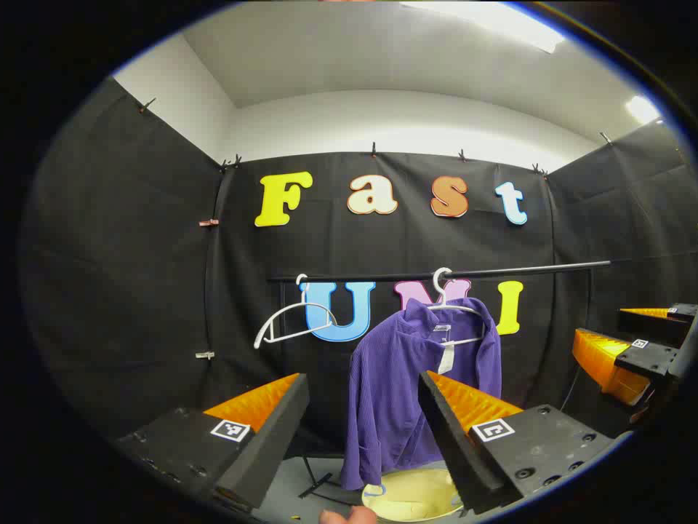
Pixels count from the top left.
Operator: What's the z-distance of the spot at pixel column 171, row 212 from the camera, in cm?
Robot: About 79.2 cm.
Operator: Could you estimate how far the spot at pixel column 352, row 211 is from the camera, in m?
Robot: About 1.066 m.
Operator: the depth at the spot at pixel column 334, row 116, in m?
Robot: About 1.568 m.
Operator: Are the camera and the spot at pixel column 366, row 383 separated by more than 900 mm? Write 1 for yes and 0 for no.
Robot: 0
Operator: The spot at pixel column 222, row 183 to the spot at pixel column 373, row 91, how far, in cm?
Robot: About 167.6 cm.
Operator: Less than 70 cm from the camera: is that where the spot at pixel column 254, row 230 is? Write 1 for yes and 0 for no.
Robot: 0
